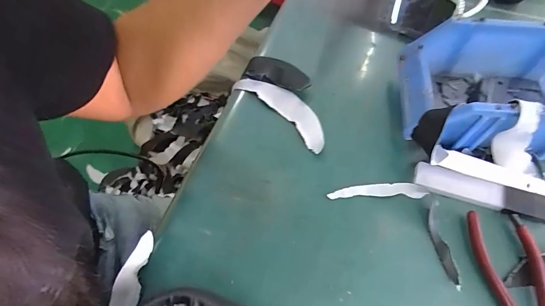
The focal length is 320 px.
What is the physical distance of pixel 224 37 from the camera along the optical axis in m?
0.24

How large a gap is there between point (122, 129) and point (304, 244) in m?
0.84

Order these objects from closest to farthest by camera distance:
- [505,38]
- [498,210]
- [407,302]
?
[407,302] → [498,210] → [505,38]

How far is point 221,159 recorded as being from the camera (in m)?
0.33

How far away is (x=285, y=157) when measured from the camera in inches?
13.23

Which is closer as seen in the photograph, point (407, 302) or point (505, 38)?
point (407, 302)

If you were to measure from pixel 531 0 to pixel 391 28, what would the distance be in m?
0.22

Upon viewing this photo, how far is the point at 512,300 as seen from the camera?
0.26 m

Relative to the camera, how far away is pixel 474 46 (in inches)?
13.53

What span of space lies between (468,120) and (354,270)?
16.9 cm

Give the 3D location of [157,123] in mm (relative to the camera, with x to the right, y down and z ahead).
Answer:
(-337, -88, 933)

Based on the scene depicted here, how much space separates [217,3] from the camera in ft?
0.76

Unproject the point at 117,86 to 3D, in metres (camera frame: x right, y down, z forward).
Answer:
(-0.132, -0.057, 0.271)

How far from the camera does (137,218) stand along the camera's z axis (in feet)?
1.38

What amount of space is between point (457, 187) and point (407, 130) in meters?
0.07

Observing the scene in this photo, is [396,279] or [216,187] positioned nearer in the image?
[396,279]

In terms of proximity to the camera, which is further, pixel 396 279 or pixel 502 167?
pixel 502 167

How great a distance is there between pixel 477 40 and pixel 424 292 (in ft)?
0.86

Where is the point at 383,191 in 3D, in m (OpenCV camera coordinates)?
(0.110, 0.038, 0.314)

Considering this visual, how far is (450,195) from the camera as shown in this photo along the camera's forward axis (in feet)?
1.00

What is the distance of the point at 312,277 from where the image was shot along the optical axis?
0.28 metres

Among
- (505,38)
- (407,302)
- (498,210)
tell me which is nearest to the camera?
(407,302)

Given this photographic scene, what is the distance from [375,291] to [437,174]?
12.8cm
